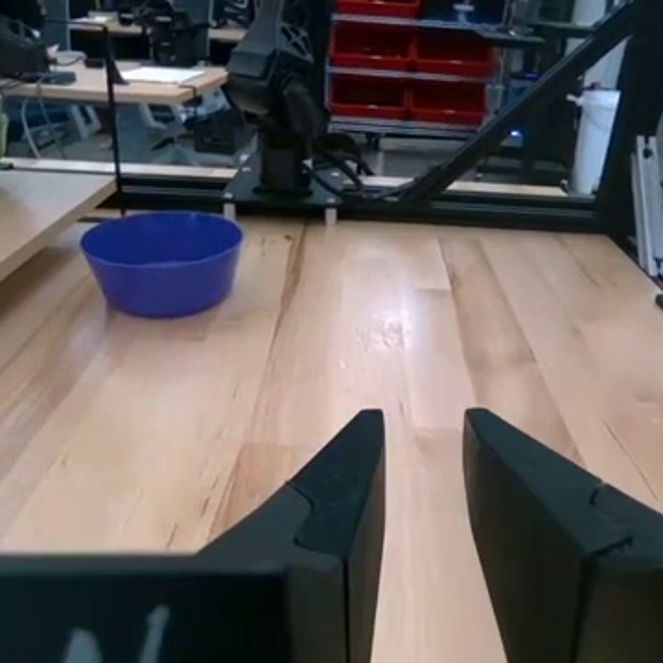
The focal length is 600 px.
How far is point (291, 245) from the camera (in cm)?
58.1
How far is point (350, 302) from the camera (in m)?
0.482
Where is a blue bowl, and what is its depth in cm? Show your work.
Pixel: (181, 282)
Opposite edges: (91, 265), (234, 265)
Size in the image = 234 - 91 = 143 px
Physical size ~ 9.9 cm
Distance from the camera = focal length * physical size / size in the image = 600 * 9.9 / 143 = 41.5 cm
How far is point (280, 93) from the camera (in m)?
0.567
